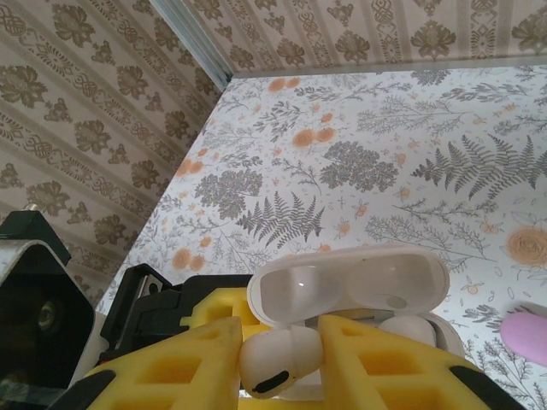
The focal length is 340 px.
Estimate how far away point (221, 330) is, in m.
0.082
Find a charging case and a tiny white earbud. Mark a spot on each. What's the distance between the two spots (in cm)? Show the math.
Charging case: at (388, 279), depth ≈ 9.8 cm
Tiny white earbud: at (414, 328), depth ≈ 9.0 cm
Offset in the image plane ≈ 1.2 cm
Depth offset = 9.8 − 9.0 = 0.8 cm
Straight-line distance = √(offset in the image plane² + depth offset²) = √(1.2² + 0.8²) = 1.4 cm
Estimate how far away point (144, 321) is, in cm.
12.5
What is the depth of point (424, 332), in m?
0.090
